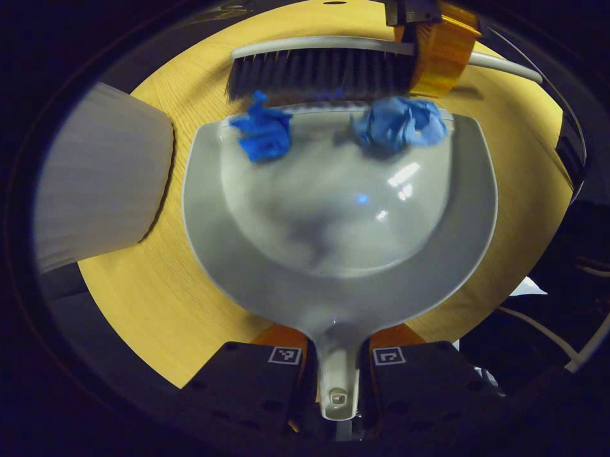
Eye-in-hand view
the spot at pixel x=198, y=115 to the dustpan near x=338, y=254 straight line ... 20.9cm.
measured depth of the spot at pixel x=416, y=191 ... 12.8cm.
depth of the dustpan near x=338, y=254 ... 13.9cm.
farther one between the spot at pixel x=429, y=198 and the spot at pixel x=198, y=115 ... The spot at pixel x=198, y=115.
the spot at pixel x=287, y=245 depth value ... 14.5cm.
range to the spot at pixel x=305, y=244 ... 14.3cm.
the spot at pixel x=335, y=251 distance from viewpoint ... 13.9cm.
